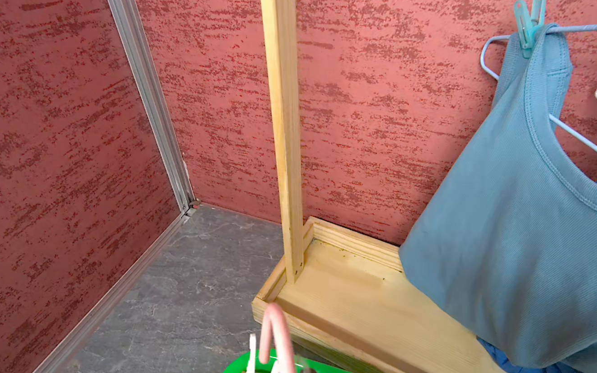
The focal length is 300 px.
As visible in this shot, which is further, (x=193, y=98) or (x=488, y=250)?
(x=193, y=98)

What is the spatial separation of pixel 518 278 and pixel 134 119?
28.35 inches

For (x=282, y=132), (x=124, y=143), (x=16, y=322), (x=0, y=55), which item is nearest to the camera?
(x=282, y=132)

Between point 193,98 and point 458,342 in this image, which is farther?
point 193,98

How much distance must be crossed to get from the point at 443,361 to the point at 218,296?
41.7 centimetres

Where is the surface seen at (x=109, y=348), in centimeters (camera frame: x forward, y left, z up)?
(51.1, 33.2, -26.8)

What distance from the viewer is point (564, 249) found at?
313mm

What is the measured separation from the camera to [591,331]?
0.948ft

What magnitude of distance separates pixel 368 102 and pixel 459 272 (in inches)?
11.72

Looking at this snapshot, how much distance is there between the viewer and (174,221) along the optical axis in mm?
818

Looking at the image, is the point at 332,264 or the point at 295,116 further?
the point at 332,264

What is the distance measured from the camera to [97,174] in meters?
0.591

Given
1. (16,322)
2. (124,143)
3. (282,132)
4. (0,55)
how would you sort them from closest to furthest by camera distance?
1. (282,132)
2. (0,55)
3. (16,322)
4. (124,143)

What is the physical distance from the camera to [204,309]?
0.567m

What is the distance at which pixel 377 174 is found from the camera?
58.0 centimetres

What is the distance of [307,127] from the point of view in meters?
0.584

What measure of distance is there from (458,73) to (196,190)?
64.9cm

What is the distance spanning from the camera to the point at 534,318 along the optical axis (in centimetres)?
35.5

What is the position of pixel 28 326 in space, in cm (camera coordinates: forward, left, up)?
(51.0, 47.2, -23.0)

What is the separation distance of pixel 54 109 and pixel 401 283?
0.680m

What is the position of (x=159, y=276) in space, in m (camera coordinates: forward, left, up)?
(0.628, 0.294, -0.180)

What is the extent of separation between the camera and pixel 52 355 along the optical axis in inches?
21.40

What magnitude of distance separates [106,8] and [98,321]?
533mm
